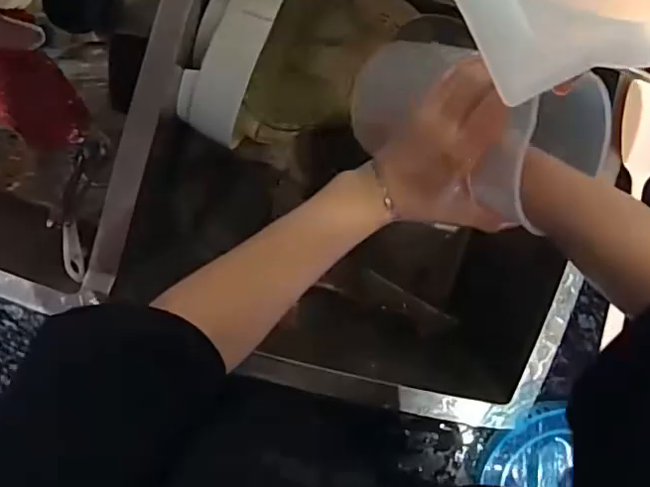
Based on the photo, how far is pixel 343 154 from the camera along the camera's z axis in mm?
726

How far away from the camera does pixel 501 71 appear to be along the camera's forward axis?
13.8 cm

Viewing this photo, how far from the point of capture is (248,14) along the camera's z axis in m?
0.51

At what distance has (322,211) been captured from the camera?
0.43 m

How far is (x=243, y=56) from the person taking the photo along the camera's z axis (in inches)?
20.20

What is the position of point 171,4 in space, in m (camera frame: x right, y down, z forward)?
(-0.118, -0.187, 0.440)

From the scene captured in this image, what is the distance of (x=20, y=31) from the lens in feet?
1.67

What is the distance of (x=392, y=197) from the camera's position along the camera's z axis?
438mm

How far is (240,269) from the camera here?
406 mm

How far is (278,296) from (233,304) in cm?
3.3

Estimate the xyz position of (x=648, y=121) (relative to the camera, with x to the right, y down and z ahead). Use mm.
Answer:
(295, -95, 486)

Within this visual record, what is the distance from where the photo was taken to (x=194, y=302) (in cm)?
39.5

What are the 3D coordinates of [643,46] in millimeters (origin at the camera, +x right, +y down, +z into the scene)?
(94, -51, 151)
